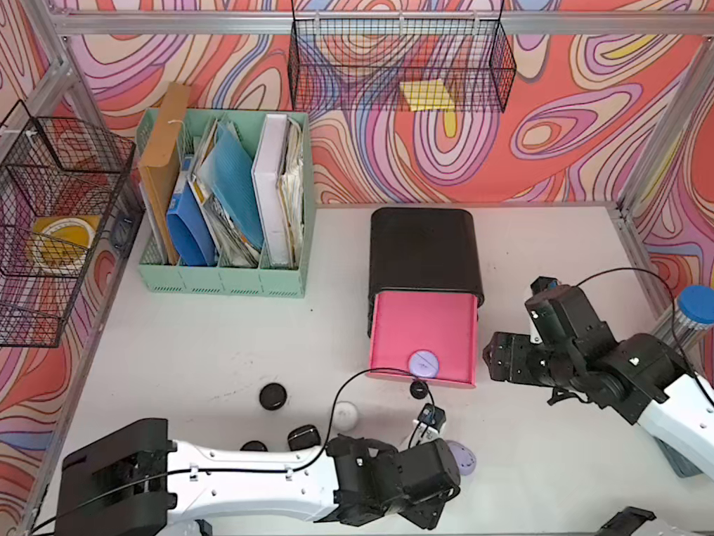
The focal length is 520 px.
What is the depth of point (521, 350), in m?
0.690
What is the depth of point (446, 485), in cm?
58.3
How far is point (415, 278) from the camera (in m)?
0.899
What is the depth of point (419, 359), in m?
0.846
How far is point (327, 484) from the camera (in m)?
0.527
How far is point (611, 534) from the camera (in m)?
0.666
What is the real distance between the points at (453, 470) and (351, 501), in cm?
13.3
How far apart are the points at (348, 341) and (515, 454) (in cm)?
35.5
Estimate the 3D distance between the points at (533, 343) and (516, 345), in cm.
2.5
